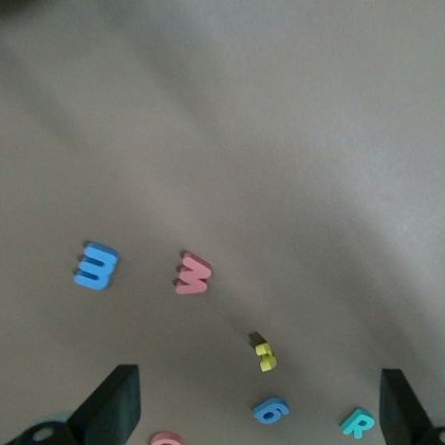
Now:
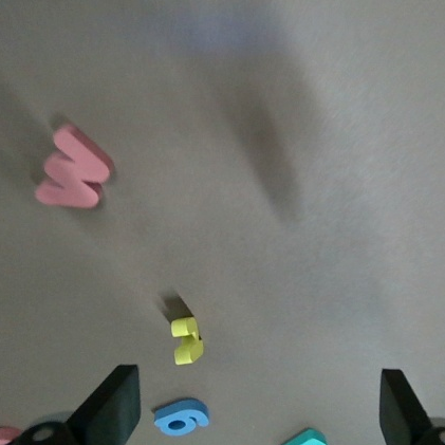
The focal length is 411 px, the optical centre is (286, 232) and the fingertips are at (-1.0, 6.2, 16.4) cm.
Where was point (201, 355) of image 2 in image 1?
[275, 365]
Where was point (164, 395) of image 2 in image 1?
[258, 396]
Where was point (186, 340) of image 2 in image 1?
[265, 357]
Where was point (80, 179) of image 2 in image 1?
[197, 278]
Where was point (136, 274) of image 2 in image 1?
[230, 323]
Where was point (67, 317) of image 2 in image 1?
[194, 354]
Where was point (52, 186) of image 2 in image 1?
[183, 285]
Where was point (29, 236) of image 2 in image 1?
[172, 312]
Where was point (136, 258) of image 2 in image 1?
[229, 314]
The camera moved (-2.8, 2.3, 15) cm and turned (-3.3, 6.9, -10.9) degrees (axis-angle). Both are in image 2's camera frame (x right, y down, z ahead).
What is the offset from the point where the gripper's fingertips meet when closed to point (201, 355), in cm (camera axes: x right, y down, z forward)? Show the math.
Same point in image 1: (275, 365)
Lens distortion: small
Without the rotation = (275, 365) rotated by (3.3, -6.9, 10.9) degrees = (203, 332)
Disparity in y = 332 - 355 = -23 px
Pixels from centre = 332 - 232 = 100 px
Depth = (focal length * move down - pixels from centre * move ahead) / disparity = (411 * 2.3 - 100 * 15) / (-23) = (945.3 - 1500) / (-23) = -554.7 / (-23) = 24.1 cm
Right of the camera = (x - centre x) * depth / focal length = (201 - 286) * 24.1 / 411 = -5.0 cm
Down from the camera = (y - centre y) * depth / focal length = (355 - 232) * 24.1 / 411 = 7.2 cm
From the fingertips = (right, down, depth) - fingertips = (-5.0, 7.2, 24.1) - (-1.0, 6.2, 16.4) = (-4.0, 1.0, 7.7) cm
Would closing now pinch that exact spot? no
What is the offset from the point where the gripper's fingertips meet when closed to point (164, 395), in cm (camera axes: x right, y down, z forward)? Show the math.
Same point in image 1: (258, 396)
Lens distortion: small
Without the rotation = (258, 396) rotated by (3.3, -6.9, 10.9) degrees = (181, 359)
Disparity in y = 359 - 395 = -36 px
Pixels from centre = 359 - 232 = 127 px
Depth = (focal length * move down - pixels from centre * move ahead) / disparity = (411 * 2.3 - 127 * 15) / (-36) = (945.3 - 1905) / (-36) = -959.7 / (-36) = 26.7 cm
Right of the camera = (x - centre x) * depth / focal length = (164 - 286) * 26.7 / 411 = -7.9 cm
Down from the camera = (y - centre y) * depth / focal length = (395 - 232) * 26.7 / 411 = 10.6 cm
From the fingertips = (right, down, depth) - fingertips = (-7.9, 10.6, 26.7) - (-1.0, 6.2, 16.4) = (-6.9, 4.4, 10.3) cm
Would closing now pinch that exact spot? no
